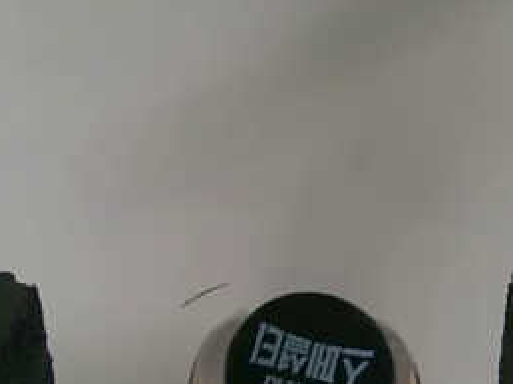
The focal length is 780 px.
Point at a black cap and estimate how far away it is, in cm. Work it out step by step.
Position in the image: (309, 359)
Endpoints: (227, 383), (392, 383)
Span in pixels = 392 - 227 = 165 px
Real span ≈ 3.6 cm
Distance = focal length * real span / span in pixels = 780 * 3.6 / 165 = 17.0 cm
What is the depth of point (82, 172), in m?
0.382
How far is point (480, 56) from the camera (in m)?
0.429
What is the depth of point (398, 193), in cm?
38.6
